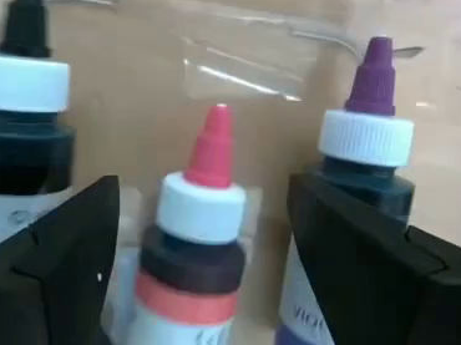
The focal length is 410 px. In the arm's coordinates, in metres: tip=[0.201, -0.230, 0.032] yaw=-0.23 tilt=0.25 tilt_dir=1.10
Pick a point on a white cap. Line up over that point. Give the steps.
White cap: pixel (20, 85)
Going straight down, the gripper lands at: (211, 193)
Error right in the image: about -0.053 m
Error up in the image: about 0.030 m
Image right, in the arm's axes = (cos(yaw), sin(yaw)) = (cos(-0.23), sin(-0.23)) = (0.974, -0.228)
Image up, in the arm's axes = (-sin(yaw), cos(yaw)) = (0.228, 0.974)
Move = error right * image right + error up * image up = -0.053 * (0.974, -0.228) + 0.030 * (0.228, 0.974) = (-0.045, 0.041) m
Goal = tip + move = (0.201, -0.230) + (-0.045, 0.041) = (0.156, -0.189) m
Length of the move = sqrt((-0.045)^2 + 0.041^2) = 0.061 m
Lined up already (within 0.02 m)? 0.061 >= 0.02, so no
